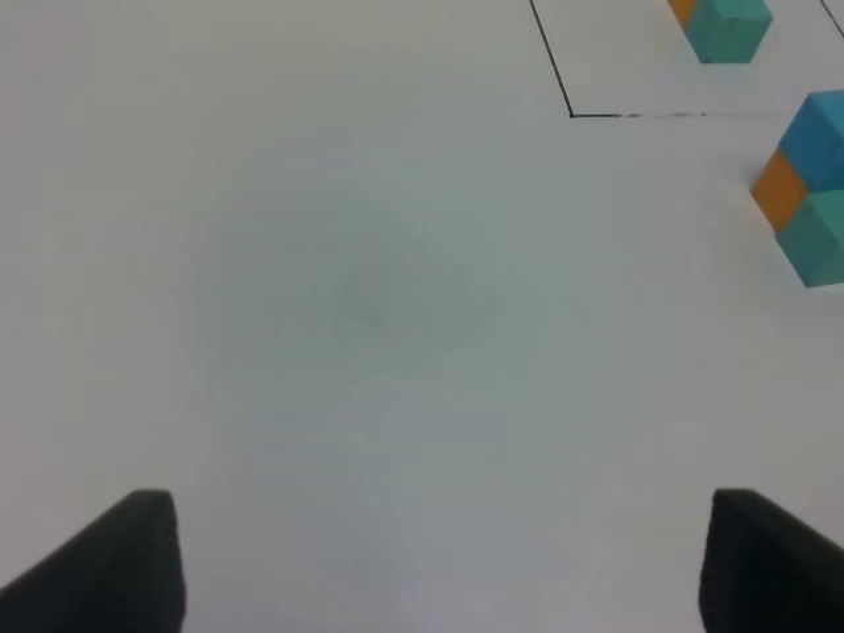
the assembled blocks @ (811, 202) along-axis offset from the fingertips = 0.34 m
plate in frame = false
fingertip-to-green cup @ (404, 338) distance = no green cup visible
